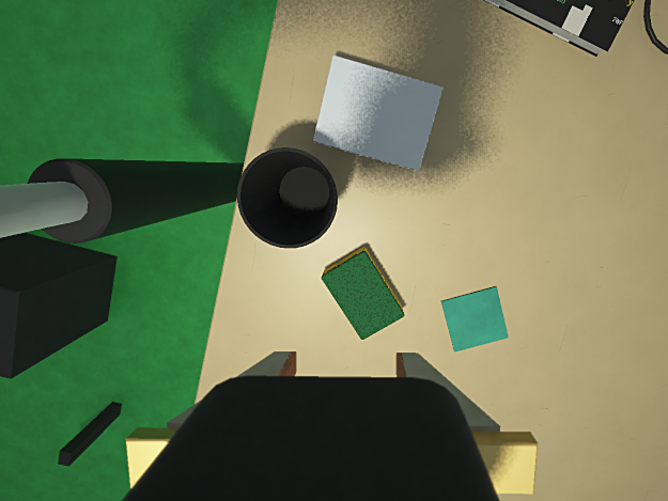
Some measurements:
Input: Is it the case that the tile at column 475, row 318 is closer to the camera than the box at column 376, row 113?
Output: no
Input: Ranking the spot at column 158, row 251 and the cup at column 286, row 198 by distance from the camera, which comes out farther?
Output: the spot at column 158, row 251
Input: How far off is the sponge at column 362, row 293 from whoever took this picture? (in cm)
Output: 42.9 cm
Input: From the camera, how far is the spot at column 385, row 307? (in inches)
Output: 16.9 in
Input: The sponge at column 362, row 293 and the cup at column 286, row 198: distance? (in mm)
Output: 133 mm
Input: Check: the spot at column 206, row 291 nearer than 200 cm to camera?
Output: yes
